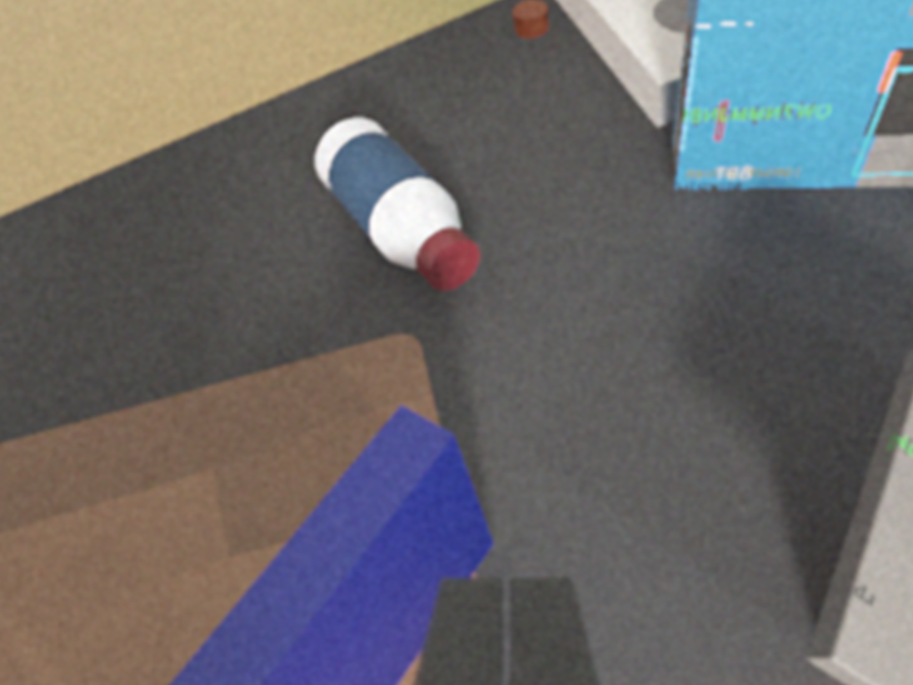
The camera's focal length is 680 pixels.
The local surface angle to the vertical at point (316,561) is 90 deg.
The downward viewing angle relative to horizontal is 53 deg.
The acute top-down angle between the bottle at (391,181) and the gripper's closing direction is 55 deg.
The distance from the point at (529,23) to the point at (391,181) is 8 inches.
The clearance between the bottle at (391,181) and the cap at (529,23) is 6 inches.
